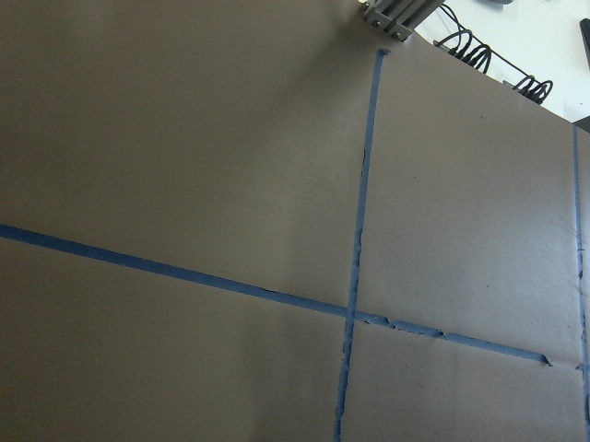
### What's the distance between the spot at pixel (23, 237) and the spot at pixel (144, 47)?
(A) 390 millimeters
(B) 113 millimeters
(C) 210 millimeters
C

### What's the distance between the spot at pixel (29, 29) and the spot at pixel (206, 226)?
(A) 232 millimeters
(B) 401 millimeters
A

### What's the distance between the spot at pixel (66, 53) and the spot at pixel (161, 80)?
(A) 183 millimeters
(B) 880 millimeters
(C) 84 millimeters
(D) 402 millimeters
C

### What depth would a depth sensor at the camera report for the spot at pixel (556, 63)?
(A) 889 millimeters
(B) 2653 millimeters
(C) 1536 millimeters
A

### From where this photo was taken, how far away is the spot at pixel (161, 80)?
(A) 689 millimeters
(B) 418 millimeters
B

